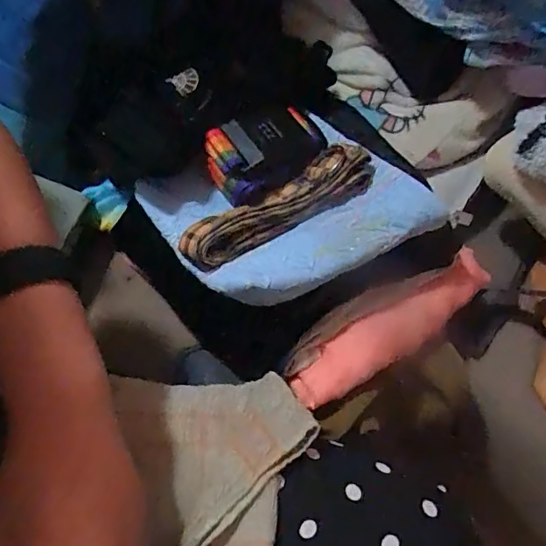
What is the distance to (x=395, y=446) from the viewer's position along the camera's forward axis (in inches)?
17.06

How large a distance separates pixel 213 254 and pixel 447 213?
198mm

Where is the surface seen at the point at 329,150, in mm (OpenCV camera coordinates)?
(52, -113, 477)

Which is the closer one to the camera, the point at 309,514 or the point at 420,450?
the point at 309,514

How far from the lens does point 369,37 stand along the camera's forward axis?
1.806 ft

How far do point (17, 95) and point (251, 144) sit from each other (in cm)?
25.3

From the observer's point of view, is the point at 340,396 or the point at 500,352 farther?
the point at 500,352

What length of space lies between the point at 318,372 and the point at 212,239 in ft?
0.447

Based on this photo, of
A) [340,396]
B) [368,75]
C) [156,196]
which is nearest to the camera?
[340,396]

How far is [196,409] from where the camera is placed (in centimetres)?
36.4

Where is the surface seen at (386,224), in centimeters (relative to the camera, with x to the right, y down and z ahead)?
(9.1, -3.9, 41.9)

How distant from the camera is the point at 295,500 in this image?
0.327 meters

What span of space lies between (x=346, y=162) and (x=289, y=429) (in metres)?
0.233

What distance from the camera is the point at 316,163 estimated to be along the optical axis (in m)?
0.473

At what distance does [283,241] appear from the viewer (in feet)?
1.377

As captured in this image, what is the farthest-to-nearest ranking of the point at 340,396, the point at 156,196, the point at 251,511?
the point at 156,196
the point at 340,396
the point at 251,511

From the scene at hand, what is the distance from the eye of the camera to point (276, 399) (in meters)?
0.366

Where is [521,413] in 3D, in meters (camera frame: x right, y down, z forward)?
(0.234, 0.132, 0.503)

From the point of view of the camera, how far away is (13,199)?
299mm

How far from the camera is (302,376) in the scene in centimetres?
41.4

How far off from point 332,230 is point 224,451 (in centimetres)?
18.8

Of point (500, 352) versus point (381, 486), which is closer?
point (381, 486)

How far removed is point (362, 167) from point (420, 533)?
28.6 centimetres
